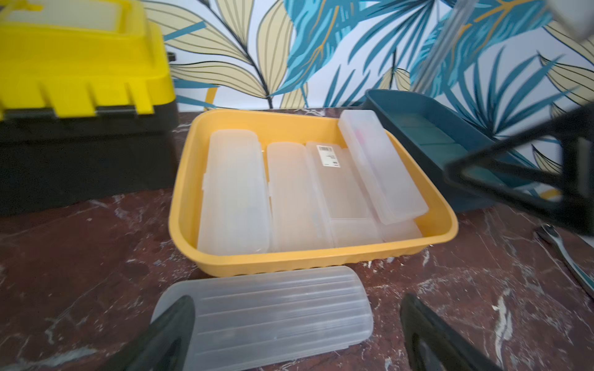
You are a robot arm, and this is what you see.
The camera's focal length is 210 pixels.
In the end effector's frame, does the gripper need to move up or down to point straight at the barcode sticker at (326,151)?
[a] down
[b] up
a

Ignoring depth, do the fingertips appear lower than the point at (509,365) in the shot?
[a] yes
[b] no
b

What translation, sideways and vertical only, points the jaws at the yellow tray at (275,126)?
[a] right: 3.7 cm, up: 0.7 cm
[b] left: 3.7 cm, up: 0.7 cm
b

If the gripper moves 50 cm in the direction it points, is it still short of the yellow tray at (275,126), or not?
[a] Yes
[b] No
b

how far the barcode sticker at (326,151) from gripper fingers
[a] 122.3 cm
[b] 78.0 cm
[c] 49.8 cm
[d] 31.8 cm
d

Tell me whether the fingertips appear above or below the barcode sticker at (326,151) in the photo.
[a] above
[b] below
b

